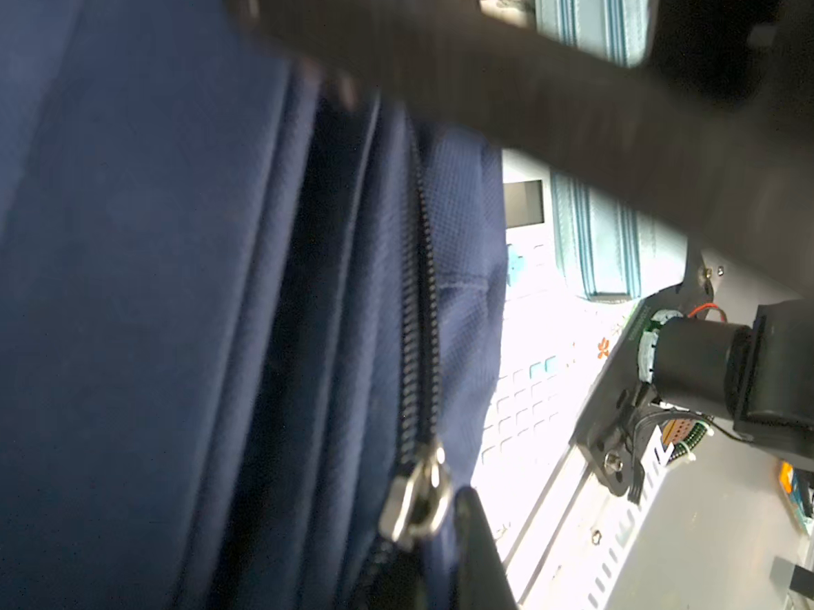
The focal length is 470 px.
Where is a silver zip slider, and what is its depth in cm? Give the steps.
Pixel: (420, 494)
Opposite edges: (392, 481), (449, 510)
Size in the image = sqrt((449 - 392)^2 + (510 - 481)^2) = 64 px
Actual size: about 1.0 cm
Distance = focal length * actual size / size in the image = 470 * 1.0 / 64 = 7.3 cm
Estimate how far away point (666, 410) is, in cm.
34.6
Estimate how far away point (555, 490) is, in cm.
29.9
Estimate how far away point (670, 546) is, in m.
0.392
